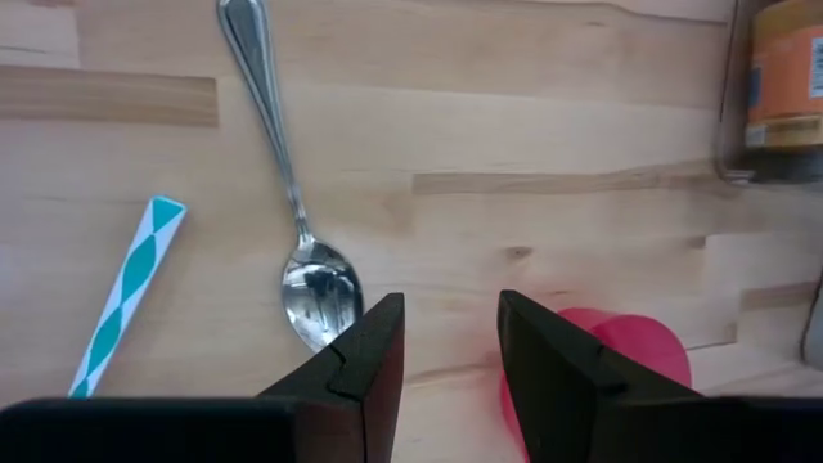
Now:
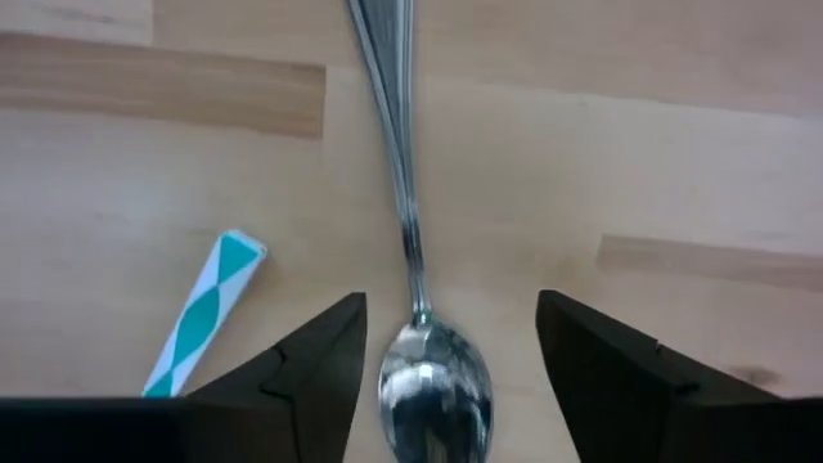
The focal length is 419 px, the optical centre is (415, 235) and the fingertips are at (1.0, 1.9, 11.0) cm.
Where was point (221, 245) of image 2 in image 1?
[153, 205]
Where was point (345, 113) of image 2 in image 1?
[233, 109]
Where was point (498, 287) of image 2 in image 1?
[353, 216]
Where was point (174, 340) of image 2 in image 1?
[120, 281]
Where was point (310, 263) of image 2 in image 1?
[219, 213]
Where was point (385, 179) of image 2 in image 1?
[267, 152]
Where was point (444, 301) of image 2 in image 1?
[318, 230]
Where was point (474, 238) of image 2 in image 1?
[333, 185]
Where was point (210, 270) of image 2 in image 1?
[146, 224]
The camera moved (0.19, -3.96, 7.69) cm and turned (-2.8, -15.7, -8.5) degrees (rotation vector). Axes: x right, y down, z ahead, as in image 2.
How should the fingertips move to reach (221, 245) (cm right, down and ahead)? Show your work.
Match in image 1: (153, 205)
Lens distortion: small
With the camera's turn undone = (153, 205) rotated by (2.8, 15.7, 8.5) degrees = (299, 163)
Shift in y = 163 - 245 = -82 px
Pixels from centre = 163 - 235 = -72 px
Depth = (focal length * move down - pixels from centre * move ahead) / shift = (419 * (-3.96) - (-72) * 7.69) / (-82) = (-1659.24 - (-553.68)) / (-82) = -1105.56 / (-82) = 13.5 cm
Right of the camera = (x - centre x) * depth / focal length = (221 - 415) * 13.5 / 419 = -6.3 cm
Down from the camera = (y - centre y) * depth / focal length = (245 - 235) * 13.5 / 419 = 0.3 cm
Offset = (right, down, depth) - fingertips = (-6.3, 0.3, 13.5) - (1.0, 1.9, 11.0) = (-7.3, -1.6, 2.5) cm
Between the fingers? no
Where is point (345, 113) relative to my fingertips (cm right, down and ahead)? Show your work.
Match in image 1: (233, 109)
Lens distortion: small, but the shift is too small to rely on once the turn is undone
Depth: about 13.1 cm
Right of the camera = (x - centre x) * depth / focal length = (345 - 415) * 13.1 / 419 = -2.2 cm
Down from the camera = (y - centre y) * depth / focal length = (113 - 235) * 13.1 / 419 = -3.8 cm
Offset = (right, down, depth) - fingertips = (-2.2, -3.8, 13.1) - (1.0, 1.9, 11.0) = (-3.2, -5.7, 2.1) cm
Between the fingers? no
